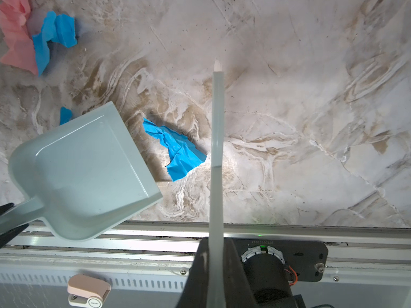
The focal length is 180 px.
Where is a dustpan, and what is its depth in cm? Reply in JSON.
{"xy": [82, 171], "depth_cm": 22.3}
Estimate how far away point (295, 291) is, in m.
0.196
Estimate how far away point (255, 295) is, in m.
0.235
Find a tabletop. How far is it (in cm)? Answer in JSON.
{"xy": [323, 99], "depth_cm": 21.8}
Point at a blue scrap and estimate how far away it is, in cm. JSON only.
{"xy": [177, 149], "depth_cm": 23.3}
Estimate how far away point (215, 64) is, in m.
0.211
